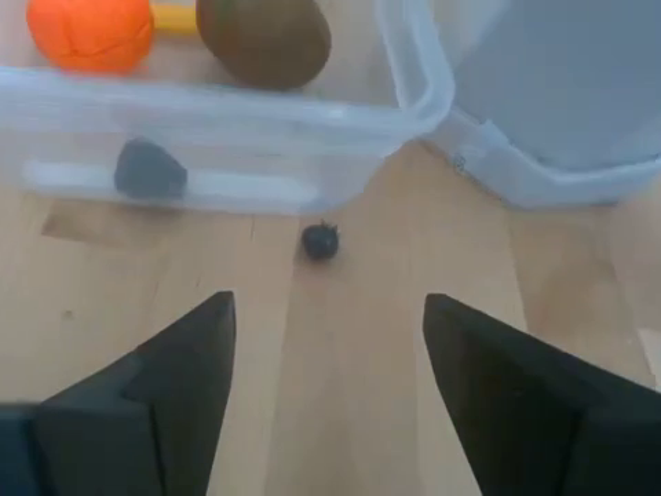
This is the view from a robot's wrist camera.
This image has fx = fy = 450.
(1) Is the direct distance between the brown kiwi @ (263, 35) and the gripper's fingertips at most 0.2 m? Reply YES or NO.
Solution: YES
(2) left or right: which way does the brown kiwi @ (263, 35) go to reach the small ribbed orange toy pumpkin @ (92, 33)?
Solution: left
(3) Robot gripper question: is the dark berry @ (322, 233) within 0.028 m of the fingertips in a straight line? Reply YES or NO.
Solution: NO
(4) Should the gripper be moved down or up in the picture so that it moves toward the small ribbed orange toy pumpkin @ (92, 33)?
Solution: up
